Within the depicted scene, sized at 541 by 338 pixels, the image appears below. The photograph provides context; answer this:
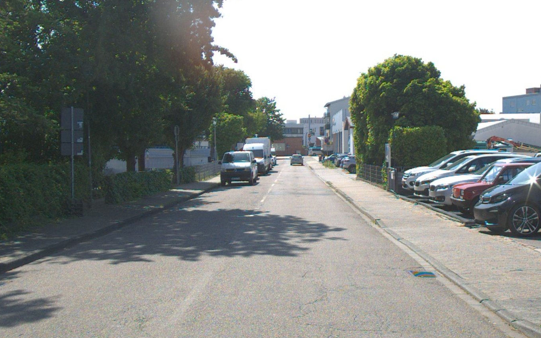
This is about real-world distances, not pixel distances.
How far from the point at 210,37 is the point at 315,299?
60.6 ft

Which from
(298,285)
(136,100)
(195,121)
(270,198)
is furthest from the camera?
(195,121)

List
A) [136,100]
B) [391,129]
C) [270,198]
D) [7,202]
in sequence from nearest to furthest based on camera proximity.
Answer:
[7,202]
[136,100]
[270,198]
[391,129]

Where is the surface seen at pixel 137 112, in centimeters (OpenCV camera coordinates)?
(-486, -195, 2379)

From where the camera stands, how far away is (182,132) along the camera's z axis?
125 ft

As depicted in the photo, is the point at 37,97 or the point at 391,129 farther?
the point at 391,129

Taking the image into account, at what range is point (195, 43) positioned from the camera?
22.1 m

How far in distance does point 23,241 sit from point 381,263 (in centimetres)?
748

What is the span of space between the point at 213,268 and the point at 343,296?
266cm

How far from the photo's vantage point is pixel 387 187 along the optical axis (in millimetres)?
28674

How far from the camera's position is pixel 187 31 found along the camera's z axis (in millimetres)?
23831

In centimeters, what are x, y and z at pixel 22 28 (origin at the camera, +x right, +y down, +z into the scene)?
(-633, -343, 1690)

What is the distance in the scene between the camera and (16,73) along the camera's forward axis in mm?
19336

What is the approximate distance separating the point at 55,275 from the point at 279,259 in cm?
335

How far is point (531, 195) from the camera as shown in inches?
511

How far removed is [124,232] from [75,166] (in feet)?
15.5

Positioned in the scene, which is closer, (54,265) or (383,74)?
(54,265)

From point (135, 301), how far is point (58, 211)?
11.8m

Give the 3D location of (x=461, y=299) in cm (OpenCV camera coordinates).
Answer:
(221, 145, 730)

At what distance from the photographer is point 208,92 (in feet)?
128

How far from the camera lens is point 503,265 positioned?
9.21m

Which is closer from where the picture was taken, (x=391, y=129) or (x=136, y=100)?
(x=136, y=100)

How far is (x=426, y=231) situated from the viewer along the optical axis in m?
14.1
